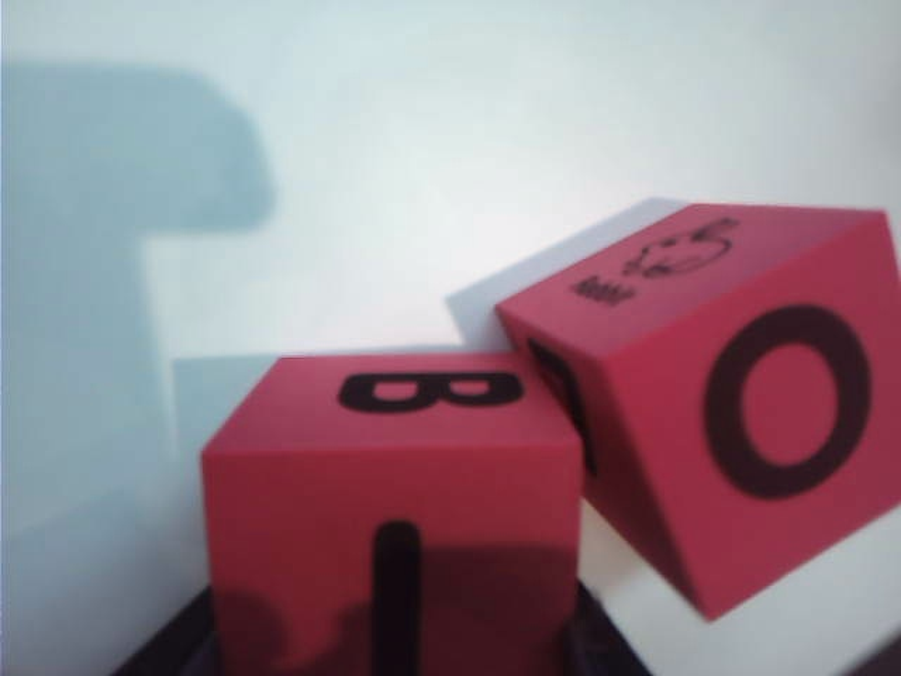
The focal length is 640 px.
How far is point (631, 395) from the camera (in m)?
0.084
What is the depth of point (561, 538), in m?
0.082
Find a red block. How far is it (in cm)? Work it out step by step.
Position in the image: (392, 496)
Edge pixels: (207, 514), (577, 514)
Size in pixels = 577 - 207 = 370 px
Physical size: about 4.6 cm
Depth = focal length * physical size / size in pixels = 640 * 4.6 / 370 = 8.0 cm
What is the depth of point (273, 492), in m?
0.077
